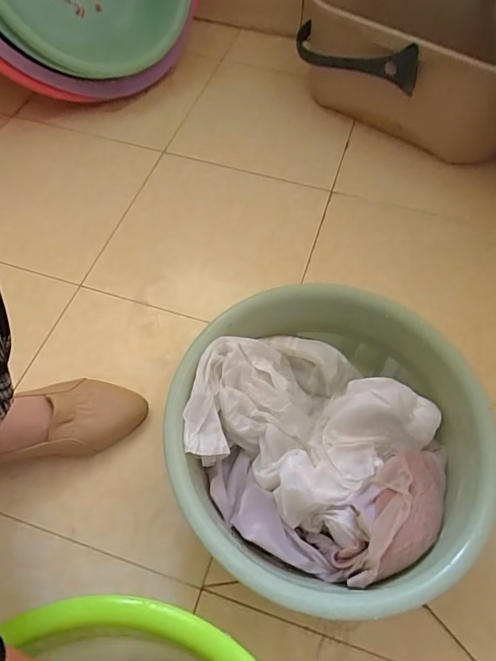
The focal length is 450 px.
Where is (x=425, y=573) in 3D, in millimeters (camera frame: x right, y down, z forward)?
(147, 201, 374)

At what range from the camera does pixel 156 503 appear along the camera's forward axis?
496 millimetres

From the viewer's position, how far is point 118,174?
78.2cm

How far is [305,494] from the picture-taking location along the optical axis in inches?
16.15

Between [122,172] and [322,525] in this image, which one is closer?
[322,525]

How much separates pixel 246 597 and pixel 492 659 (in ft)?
0.79

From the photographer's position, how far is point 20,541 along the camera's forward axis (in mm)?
479

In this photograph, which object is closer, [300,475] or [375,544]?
[375,544]

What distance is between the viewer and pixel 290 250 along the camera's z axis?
0.69 m

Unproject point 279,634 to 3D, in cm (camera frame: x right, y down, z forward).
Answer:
(3.1, 29.8, 44.3)

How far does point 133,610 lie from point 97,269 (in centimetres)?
46.4

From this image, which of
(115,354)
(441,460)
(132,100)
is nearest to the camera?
(441,460)

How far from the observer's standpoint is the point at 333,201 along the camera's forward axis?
743 mm

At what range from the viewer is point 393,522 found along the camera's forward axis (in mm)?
389

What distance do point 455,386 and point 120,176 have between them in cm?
62.8

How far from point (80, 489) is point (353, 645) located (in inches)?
12.86

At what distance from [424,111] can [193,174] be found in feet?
1.31

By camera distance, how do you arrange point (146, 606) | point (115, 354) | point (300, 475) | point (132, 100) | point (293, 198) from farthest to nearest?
point (132, 100), point (293, 198), point (115, 354), point (300, 475), point (146, 606)

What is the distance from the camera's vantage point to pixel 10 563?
46.7 cm

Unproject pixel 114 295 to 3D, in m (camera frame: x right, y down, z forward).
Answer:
(-0.191, -0.050, 0.645)

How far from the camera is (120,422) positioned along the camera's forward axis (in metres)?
0.52

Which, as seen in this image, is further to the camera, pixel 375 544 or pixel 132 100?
pixel 132 100

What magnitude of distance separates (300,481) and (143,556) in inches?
7.84
